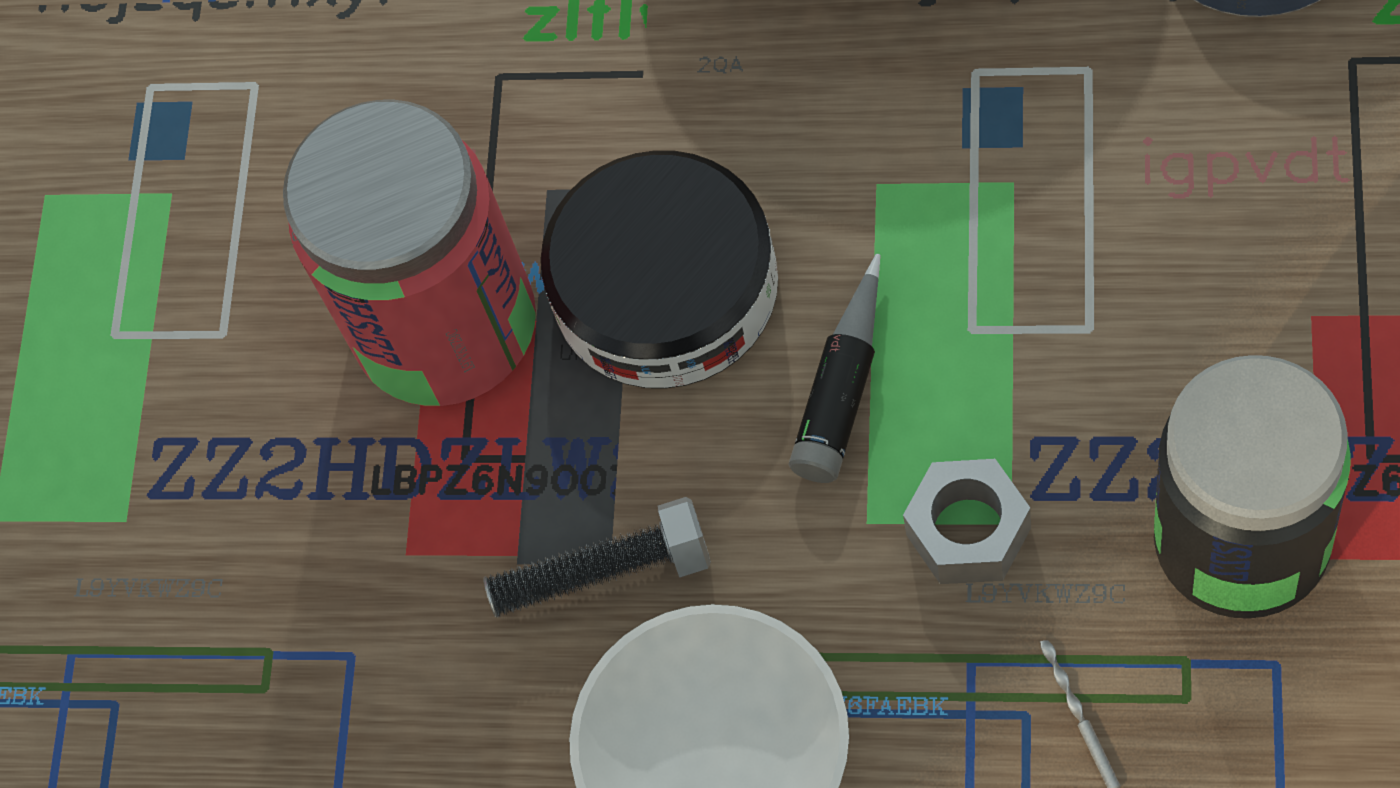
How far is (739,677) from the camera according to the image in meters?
0.992

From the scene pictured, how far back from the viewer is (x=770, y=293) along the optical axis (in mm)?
1039

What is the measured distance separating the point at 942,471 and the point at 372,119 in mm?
234

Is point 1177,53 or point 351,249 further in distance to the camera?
point 1177,53

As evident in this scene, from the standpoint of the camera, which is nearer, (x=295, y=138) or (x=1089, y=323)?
(x=1089, y=323)

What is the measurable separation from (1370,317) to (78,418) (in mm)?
482

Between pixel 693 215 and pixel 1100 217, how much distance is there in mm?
152

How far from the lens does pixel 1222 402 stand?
0.912 m

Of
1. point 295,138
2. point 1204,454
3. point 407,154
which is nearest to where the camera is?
point 1204,454

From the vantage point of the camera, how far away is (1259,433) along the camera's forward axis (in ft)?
2.973

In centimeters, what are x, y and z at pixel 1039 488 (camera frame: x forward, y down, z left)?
(101.3, 3.4, -12.1)

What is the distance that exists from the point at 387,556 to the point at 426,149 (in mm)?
160

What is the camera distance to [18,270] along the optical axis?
1101mm

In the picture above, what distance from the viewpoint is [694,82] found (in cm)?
109.7

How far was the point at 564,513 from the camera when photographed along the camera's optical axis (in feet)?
3.384

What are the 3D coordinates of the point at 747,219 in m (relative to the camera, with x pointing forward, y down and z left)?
(1.031, -0.064, -0.017)

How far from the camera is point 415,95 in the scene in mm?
1111
